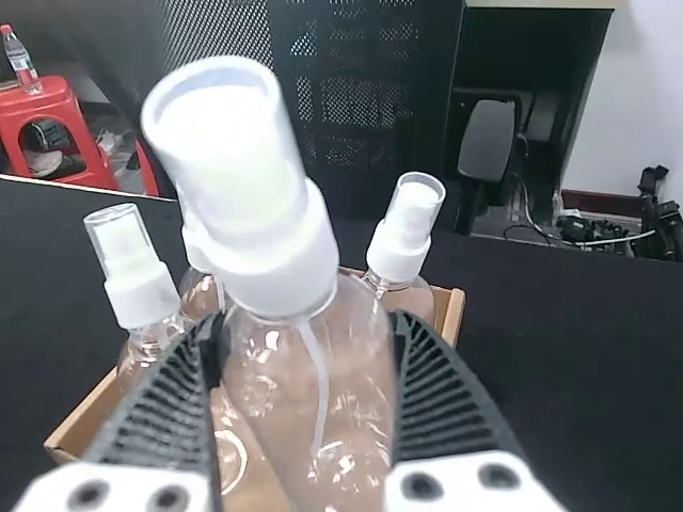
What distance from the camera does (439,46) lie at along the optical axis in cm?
45.4

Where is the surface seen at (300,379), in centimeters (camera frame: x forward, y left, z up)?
(11.3, 0.8, -3.0)

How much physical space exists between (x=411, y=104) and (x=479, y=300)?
258 millimetres

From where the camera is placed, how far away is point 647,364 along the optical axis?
0.28 metres

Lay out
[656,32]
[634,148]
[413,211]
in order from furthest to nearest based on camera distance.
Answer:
[634,148], [656,32], [413,211]

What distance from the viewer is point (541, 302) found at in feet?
1.06

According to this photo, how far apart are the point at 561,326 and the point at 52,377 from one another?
1.051 feet

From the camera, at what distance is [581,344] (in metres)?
0.29

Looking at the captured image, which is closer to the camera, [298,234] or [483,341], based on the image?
[298,234]

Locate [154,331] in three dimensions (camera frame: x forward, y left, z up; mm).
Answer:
(184, 69, -30)

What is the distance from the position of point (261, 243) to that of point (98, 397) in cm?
18.2

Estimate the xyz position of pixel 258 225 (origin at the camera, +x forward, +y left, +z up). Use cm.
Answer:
(8.6, 1.4, 0.5)

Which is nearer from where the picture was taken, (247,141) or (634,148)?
(247,141)

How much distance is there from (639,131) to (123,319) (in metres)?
1.37

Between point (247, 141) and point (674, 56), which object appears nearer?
point (247, 141)

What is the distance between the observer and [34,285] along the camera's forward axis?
37.6 centimetres

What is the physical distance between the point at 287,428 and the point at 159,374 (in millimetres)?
36

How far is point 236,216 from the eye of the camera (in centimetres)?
8.4

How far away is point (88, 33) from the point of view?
55.3cm

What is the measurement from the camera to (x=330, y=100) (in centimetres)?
52.2

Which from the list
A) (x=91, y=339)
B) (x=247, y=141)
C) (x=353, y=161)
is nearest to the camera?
(x=247, y=141)

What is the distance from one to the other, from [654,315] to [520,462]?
0.28 metres

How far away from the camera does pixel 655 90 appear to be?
114.4 centimetres
